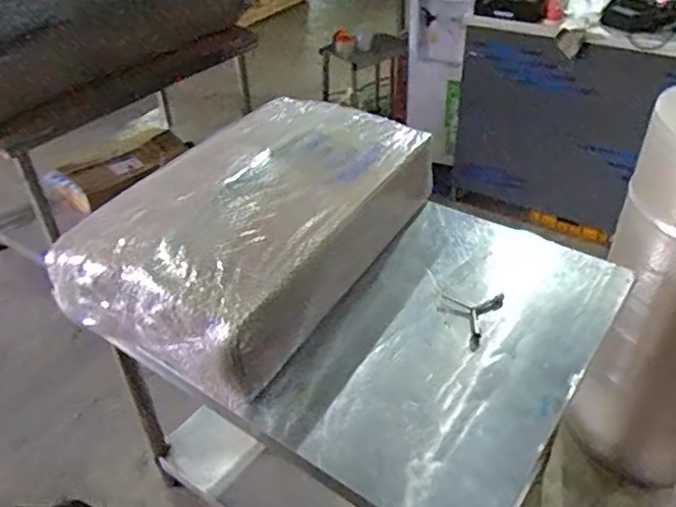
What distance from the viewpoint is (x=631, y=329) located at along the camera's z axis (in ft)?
5.282

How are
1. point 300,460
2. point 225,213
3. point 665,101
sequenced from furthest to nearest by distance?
point 665,101 → point 225,213 → point 300,460

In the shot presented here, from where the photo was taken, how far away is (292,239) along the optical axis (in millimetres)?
1082

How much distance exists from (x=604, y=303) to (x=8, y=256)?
240.3 centimetres

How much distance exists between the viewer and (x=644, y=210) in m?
1.486

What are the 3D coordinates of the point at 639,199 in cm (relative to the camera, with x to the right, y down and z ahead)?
(74.6, -13.5, 148.3)

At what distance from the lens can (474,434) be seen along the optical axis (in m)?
1.008

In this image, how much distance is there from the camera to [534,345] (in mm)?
1137

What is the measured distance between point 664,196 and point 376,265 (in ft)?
2.369

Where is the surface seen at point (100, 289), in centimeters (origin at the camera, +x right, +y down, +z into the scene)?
(-41.4, 6.3, 104.4)

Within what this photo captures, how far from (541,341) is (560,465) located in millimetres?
853

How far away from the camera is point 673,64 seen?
210.3 cm

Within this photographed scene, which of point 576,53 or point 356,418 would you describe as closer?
point 356,418

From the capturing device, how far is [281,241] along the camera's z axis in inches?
42.38

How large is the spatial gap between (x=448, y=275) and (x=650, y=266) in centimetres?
56.5

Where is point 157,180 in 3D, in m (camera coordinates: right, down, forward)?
(-0.384, -0.155, 1.274)

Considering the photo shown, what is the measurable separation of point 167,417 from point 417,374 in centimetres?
103.0

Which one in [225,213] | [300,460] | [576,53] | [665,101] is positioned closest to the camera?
[300,460]

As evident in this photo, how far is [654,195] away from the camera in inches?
57.24

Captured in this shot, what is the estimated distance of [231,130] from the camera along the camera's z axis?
4.465 ft

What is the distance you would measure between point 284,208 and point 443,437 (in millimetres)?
503

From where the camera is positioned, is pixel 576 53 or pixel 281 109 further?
pixel 576 53
